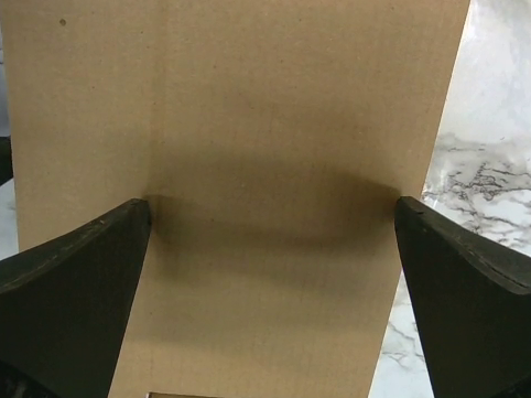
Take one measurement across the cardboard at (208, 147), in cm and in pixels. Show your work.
Physical size ≈ 13.9 cm
Edges: (13, 147), (432, 147)
Apparent size = 432 - 13 = 419 px
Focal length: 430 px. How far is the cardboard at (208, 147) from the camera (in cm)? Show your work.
Distance = focal length * physical size / apparent size = 430 * 13.9 / 419 = 14.3 cm
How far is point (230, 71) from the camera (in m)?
0.135
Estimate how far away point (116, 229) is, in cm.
12.2
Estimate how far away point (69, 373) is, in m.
0.096
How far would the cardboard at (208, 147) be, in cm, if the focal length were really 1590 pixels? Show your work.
Distance = focal length * physical size / apparent size = 1590 * 13.9 / 419 = 52.7 cm
